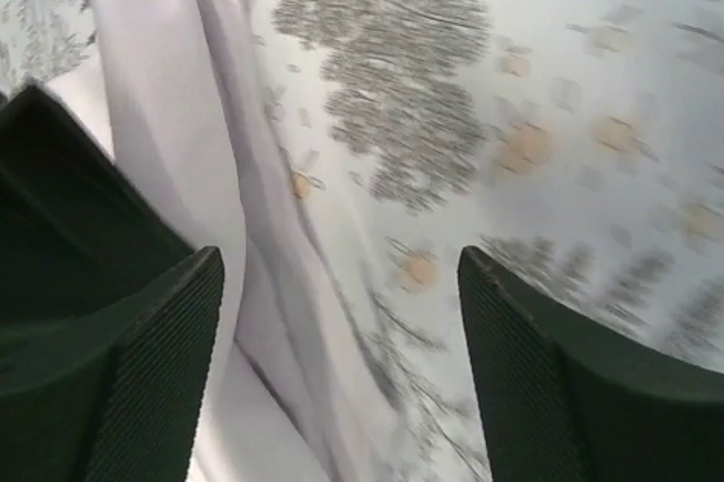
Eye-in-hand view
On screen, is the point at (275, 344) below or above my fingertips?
below
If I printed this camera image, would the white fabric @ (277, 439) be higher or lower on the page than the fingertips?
lower
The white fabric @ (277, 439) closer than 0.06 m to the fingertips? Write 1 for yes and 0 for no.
0
